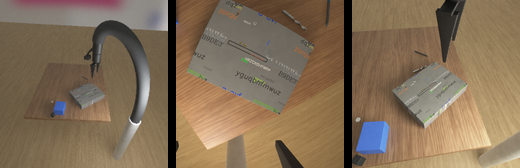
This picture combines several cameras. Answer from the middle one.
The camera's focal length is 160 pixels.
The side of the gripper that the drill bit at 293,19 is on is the right.
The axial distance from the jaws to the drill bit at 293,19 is 29.3 centimeters.
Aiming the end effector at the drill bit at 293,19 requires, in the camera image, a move up.
